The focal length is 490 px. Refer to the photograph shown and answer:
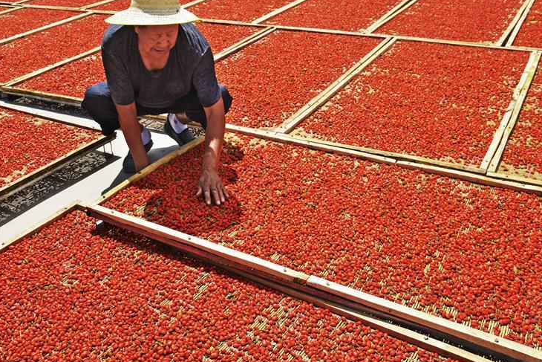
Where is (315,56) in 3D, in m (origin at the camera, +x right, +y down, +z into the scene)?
(0.49, -1.36, 5.44)

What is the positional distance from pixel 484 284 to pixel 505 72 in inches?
124

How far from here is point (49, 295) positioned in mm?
2481

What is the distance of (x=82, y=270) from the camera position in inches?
104

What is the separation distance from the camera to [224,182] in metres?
3.30

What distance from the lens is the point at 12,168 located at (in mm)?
3506

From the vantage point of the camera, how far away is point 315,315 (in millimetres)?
2356

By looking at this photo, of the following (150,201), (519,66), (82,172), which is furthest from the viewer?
(519,66)

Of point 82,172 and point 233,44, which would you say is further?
point 233,44

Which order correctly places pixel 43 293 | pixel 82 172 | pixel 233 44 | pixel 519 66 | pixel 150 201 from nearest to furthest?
pixel 43 293 < pixel 150 201 < pixel 82 172 < pixel 519 66 < pixel 233 44

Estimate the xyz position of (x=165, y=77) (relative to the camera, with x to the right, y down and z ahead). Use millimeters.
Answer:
(-682, -669, 3184)

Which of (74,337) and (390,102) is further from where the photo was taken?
(390,102)

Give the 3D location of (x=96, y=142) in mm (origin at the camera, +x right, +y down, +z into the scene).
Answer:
(-1329, -294, 3729)

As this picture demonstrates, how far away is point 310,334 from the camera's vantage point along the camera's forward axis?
226cm

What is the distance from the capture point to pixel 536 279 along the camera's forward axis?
2.46m

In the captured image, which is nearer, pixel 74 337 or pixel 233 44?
pixel 74 337

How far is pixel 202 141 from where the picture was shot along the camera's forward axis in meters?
3.70

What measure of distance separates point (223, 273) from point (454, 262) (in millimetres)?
1207

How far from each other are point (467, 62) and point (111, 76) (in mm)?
3719

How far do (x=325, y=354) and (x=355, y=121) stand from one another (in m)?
2.35

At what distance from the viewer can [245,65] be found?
17.4 ft

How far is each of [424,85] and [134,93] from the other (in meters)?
2.77

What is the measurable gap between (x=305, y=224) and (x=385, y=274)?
1.89 ft
